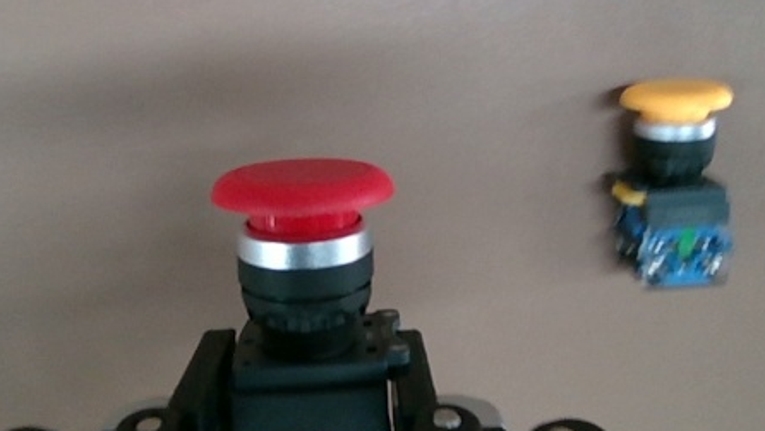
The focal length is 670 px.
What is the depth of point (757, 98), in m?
0.273
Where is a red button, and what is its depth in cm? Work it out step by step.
Pixel: (307, 198)
Edges: (219, 206), (392, 193)
Apparent size = sqrt((392 - 219)^2 + (206 - 193)^2) = 173 px
Actual size ≈ 3.7 cm
Distance = focal length * actual size / apparent size = 670 * 3.7 / 173 = 14.3 cm
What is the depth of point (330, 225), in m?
0.141
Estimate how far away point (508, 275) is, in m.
0.284
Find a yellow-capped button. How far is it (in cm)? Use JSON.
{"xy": [666, 102], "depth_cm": 24.5}
